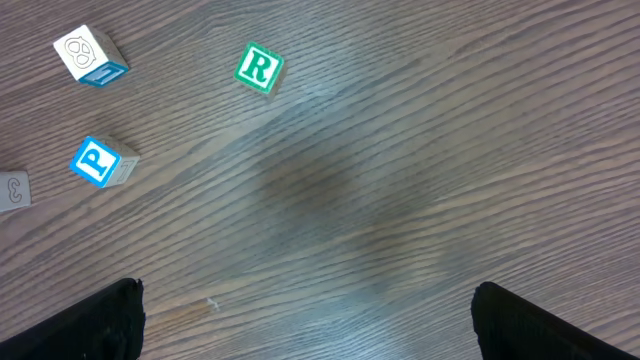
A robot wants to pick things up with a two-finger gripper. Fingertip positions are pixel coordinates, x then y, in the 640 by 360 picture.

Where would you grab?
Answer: [[234, 59], [292, 88]]

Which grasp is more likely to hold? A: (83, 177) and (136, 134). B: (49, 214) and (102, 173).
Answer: A

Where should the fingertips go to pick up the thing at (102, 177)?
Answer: [[101, 110], [126, 208]]

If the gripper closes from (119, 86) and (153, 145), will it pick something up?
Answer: No

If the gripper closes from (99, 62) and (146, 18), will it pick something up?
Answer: No

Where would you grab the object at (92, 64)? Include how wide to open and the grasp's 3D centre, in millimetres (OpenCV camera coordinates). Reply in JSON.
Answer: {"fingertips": [[74, 24], [119, 101]], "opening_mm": 67, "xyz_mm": [-176, -92, 257]}

